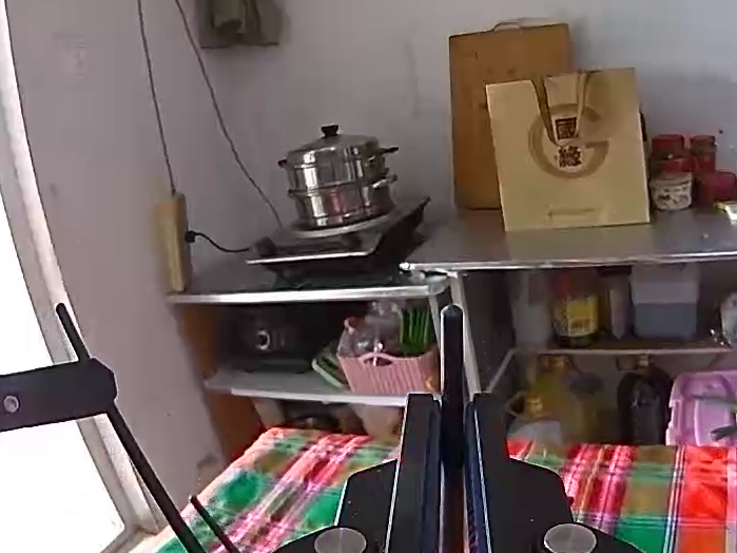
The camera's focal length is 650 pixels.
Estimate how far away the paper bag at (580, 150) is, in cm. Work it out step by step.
True size ≈ 30.3 cm
Endpoints: (496, 160), (641, 143)
Size in pixels = sqrt((641 - 496)^2 + (160 - 143)^2) = 146 px
Depth = focal length * true size / size in pixels = 650 * 30.3 / 146 = 134.9 cm
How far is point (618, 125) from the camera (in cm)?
125.7
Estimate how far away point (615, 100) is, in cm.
124.3
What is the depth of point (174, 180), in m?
1.518
